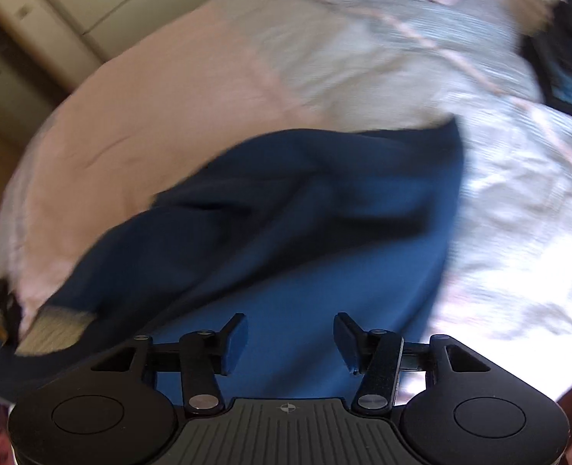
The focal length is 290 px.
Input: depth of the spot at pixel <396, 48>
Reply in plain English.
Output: The spot at pixel <396, 48> sits 36.1 centimeters from the camera.
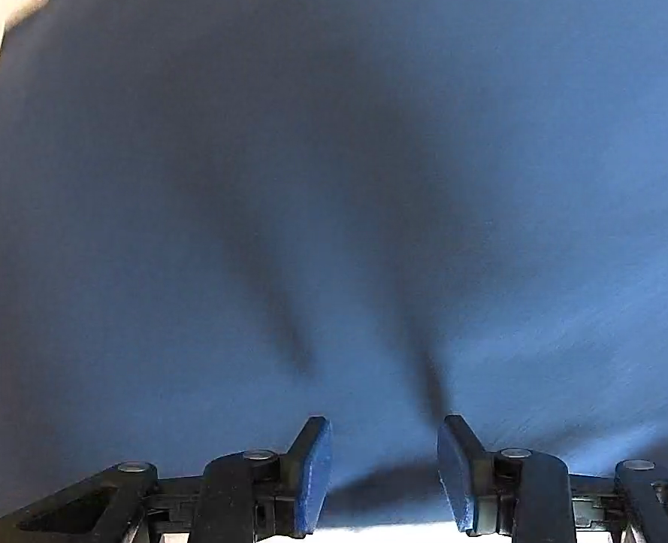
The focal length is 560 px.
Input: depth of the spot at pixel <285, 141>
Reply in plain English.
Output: The spot at pixel <285, 141> sits 19.7 centimeters from the camera.
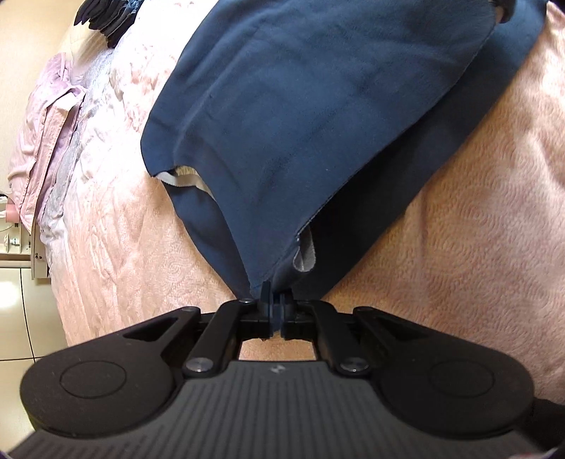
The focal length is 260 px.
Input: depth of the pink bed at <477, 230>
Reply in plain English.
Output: The pink bed at <477, 230> sits 11.0 centimeters from the camera.
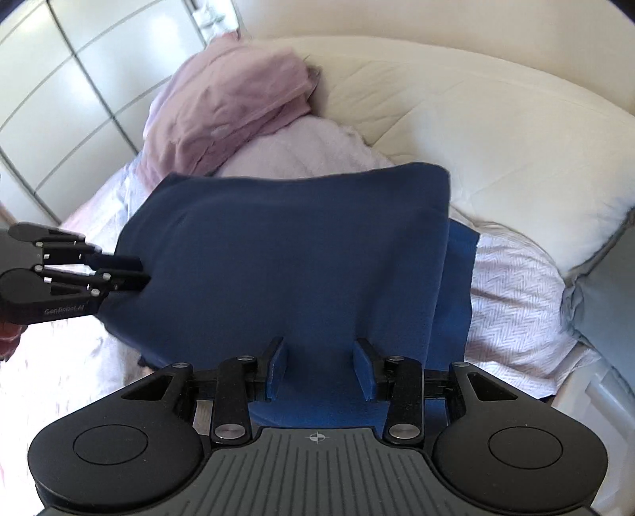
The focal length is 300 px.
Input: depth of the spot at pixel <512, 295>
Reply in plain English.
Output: The spot at pixel <512, 295> sits 30.3 centimeters from the camera.
